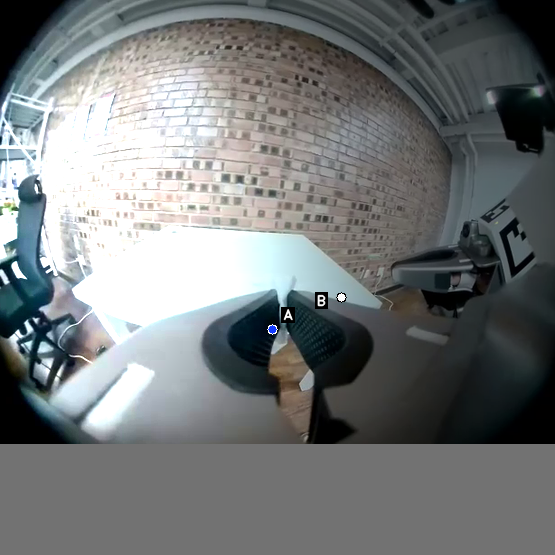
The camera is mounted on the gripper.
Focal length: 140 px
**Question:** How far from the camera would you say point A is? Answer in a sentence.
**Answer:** Looking through the camera, point A is about 82 millimeters away.

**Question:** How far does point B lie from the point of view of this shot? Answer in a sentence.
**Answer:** The distance between the lens and point B is 308 millimeters.

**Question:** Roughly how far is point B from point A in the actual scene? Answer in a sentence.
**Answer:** The Euclidean distance from point B to point A measures 307 millimeters.

